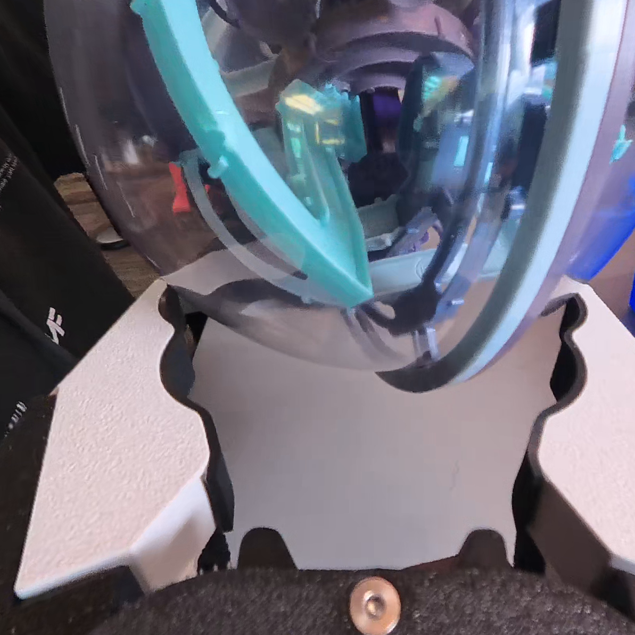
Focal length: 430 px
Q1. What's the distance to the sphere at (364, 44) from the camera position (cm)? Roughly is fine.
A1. Approximately 7 cm.

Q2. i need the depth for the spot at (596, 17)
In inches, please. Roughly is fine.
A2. Approximately 2 in.

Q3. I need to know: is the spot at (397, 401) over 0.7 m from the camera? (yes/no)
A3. No.

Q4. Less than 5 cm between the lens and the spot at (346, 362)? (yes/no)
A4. No.

